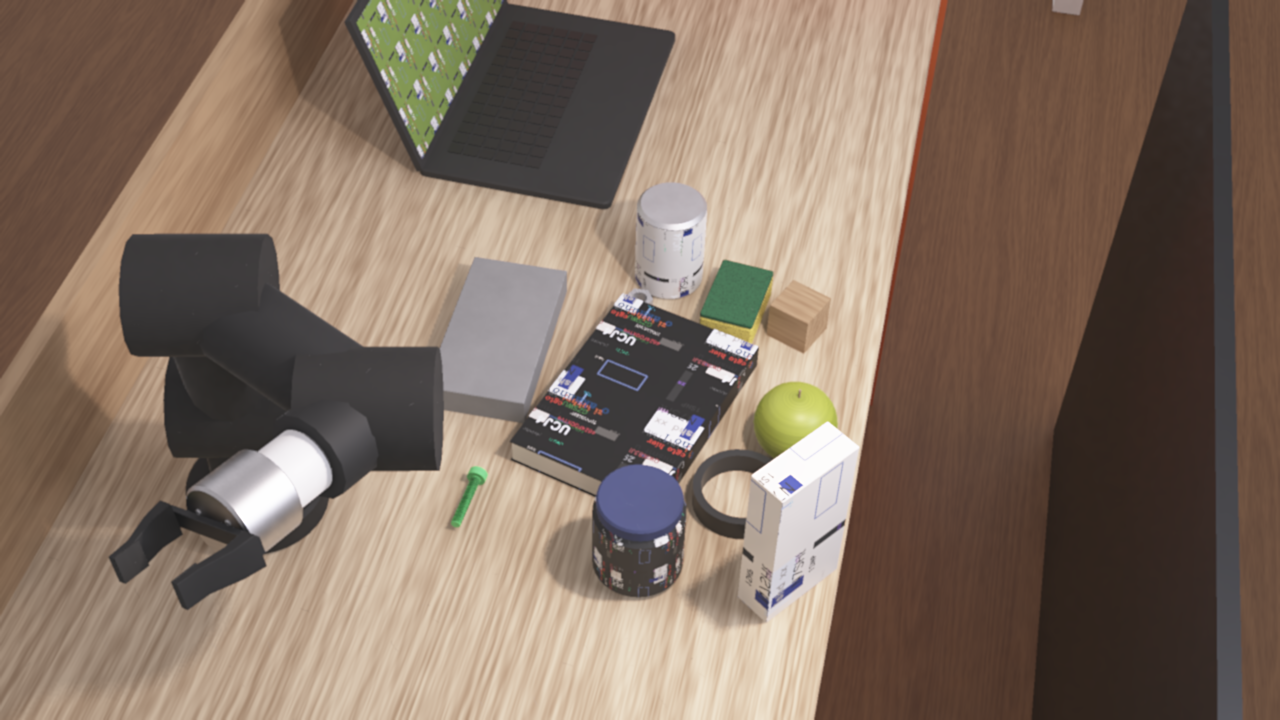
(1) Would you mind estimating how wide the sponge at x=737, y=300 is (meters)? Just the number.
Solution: 0.06
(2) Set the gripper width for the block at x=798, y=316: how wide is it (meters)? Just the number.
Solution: 0.06
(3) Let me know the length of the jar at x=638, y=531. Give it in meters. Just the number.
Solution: 0.12
